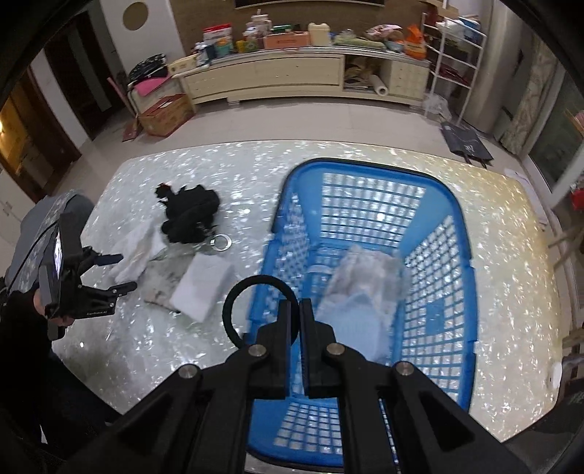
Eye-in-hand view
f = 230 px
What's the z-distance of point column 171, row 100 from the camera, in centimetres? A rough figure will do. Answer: Estimated at 122 cm.
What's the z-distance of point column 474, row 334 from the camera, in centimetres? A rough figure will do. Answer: Estimated at 12 cm.
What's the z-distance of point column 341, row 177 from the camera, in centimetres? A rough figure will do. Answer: Estimated at 22 cm.
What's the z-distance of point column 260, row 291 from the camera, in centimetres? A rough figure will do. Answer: Estimated at 16 cm.
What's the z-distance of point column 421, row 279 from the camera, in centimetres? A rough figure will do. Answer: Estimated at 23 cm.
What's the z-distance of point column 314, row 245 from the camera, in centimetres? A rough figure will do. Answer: Estimated at 31 cm.
